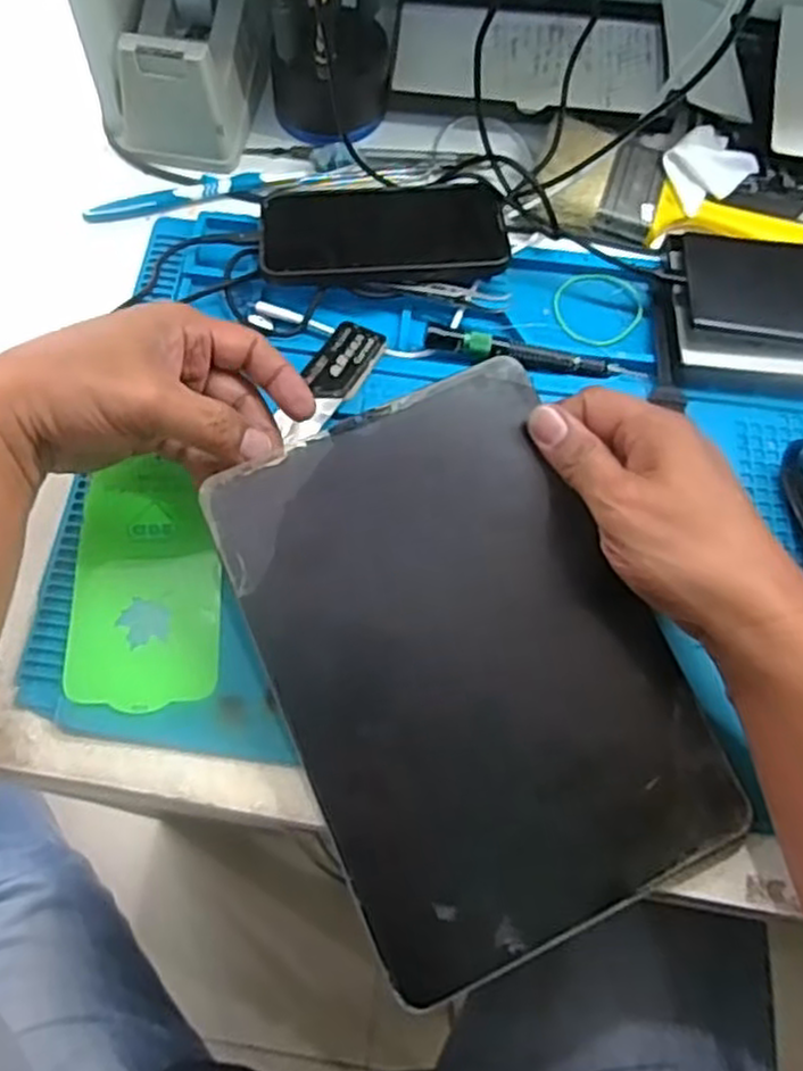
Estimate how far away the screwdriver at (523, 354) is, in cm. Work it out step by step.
Opposite edges: (424, 336), (613, 373)
Physical size parallel to the image plane: about 11.2 cm
Size in pixels = sqrt((613 - 424)^2 + (373 - 336)^2) = 193 px
Focal length: about 830 px
Depth = focal length * physical size / size in pixels = 830 * 11.2 / 193 = 48.2 cm
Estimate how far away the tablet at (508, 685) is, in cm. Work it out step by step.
Opposite edges: (356, 417), (579, 928)
Physical size parallel to the image plane: about 26.0 cm
Size in pixels = sqrt((579 - 356)^2 + (928 - 417)^2) = 558 px
Depth = focal length * physical size / size in pixels = 830 * 26.0 / 558 = 38.7 cm
